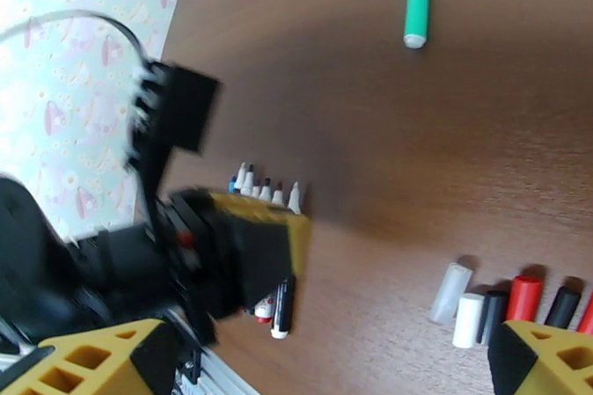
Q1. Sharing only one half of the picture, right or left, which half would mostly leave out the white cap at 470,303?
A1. Left

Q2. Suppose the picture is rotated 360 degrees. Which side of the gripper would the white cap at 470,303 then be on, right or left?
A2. Right

